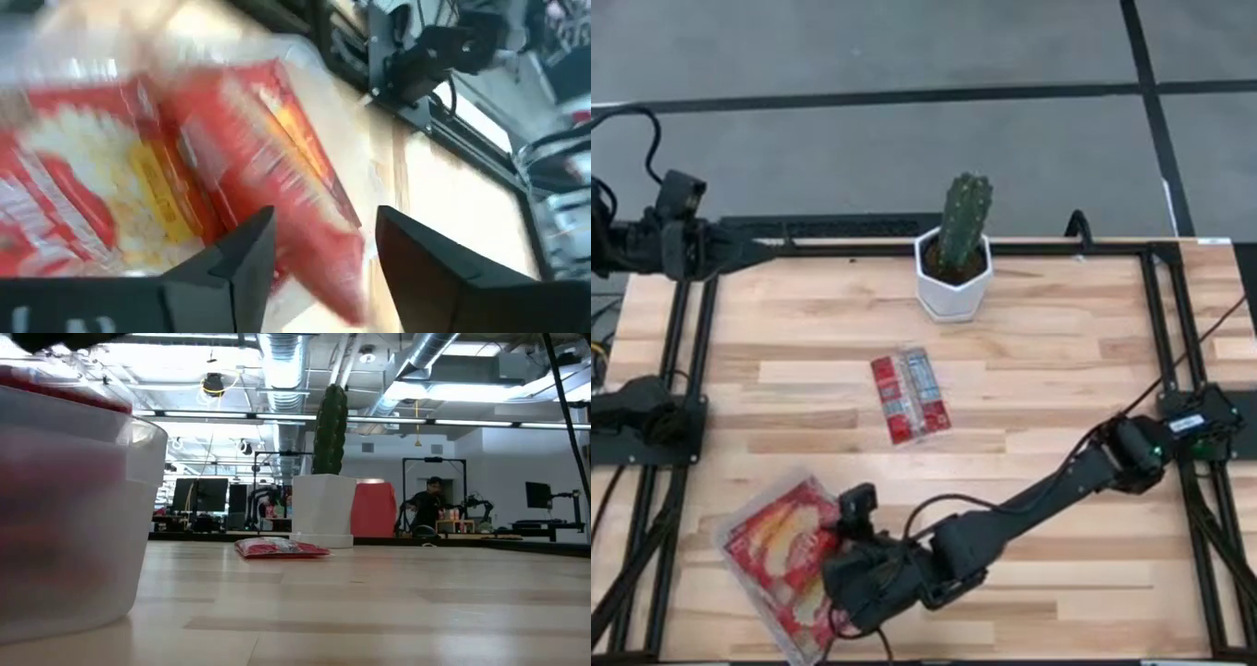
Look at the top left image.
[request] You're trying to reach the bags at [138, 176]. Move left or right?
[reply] left
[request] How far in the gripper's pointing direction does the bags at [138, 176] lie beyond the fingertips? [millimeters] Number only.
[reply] 60
